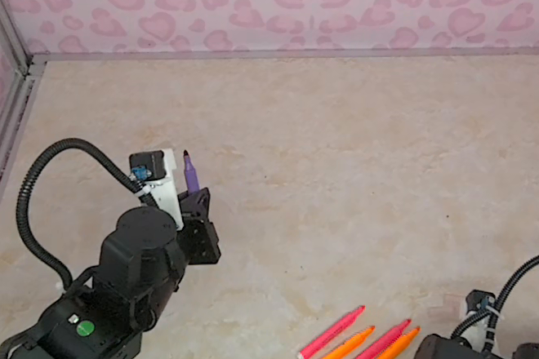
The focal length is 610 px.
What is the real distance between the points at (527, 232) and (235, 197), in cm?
47.5
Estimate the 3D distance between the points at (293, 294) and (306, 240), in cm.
9.3
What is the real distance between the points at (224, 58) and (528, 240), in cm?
65.4
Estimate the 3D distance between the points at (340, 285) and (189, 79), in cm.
50.3
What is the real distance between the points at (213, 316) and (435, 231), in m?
0.375
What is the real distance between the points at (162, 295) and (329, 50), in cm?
74.9
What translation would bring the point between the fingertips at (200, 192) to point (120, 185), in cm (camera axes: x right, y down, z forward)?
-6.4, -2.7, -14.5
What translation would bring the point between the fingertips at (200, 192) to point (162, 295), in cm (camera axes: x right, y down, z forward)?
-1.7, 8.2, -16.3
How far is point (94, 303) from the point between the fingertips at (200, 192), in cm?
21.7
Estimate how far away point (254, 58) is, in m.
1.234
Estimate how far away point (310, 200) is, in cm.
102.1
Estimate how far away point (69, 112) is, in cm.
116.2
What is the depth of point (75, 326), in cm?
55.5
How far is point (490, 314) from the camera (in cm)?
74.4
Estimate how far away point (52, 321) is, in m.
0.557
